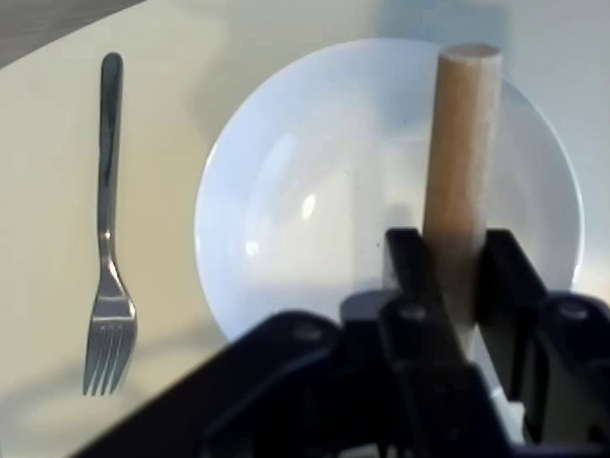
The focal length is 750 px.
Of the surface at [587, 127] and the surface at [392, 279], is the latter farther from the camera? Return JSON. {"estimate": false}
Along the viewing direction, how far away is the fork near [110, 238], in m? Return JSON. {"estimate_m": 0.42}
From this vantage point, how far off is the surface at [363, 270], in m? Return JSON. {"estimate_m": 0.38}
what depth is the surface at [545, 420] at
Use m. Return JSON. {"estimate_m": 0.13}
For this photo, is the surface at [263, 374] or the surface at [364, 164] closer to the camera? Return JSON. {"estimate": "surface at [263, 374]"}
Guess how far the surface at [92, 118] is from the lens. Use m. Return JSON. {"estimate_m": 0.44}
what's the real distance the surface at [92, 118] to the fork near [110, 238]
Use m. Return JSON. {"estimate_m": 0.07}
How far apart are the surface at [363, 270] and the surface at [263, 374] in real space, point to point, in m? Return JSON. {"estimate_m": 0.27}
